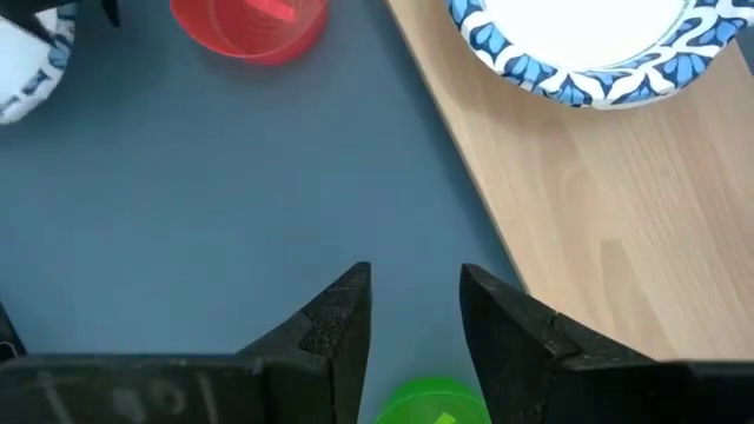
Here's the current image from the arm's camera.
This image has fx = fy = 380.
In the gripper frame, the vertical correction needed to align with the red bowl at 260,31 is 8.7 centimetres up.
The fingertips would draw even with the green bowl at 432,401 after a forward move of 13.5 centimetres.
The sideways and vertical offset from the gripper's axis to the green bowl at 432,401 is 3.2 centimetres to the right and 19.1 centimetres down.
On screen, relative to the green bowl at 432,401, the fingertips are higher.
